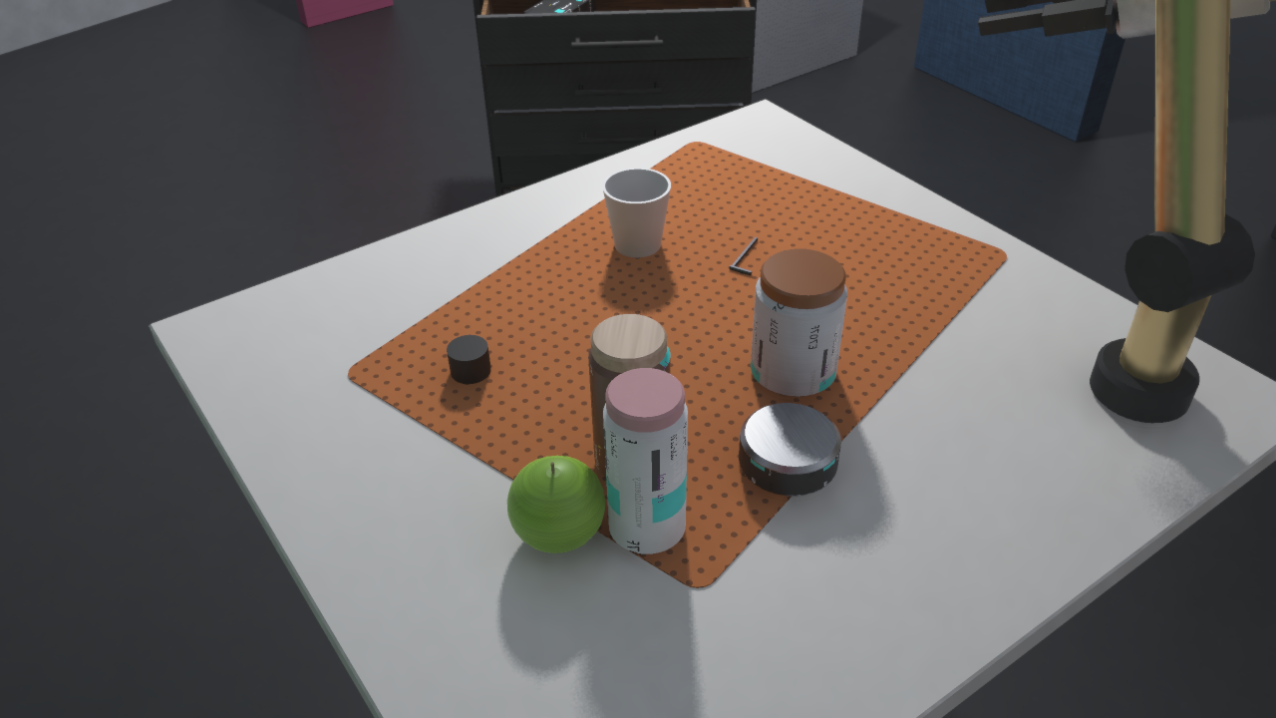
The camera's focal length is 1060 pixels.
Input: Estimate the distance from the camera to the can seen at x=790, y=449. Measure in cm. Digits only.
Output: 88.5
Input: Tell me which of the cap seen at x=469, y=359 and the hex key seen at x=741, y=257 is more distant from the lens.
Output: hex key
Input: The spot at pixel x=760, y=462 vs the cup seen at x=640, y=217: is the first one nearer the camera? Answer yes or no.
Output: Yes.
Input: From the camera, how far is the spot at pixel x=403, y=492? Measure in cm. Digits only.
Output: 90.5
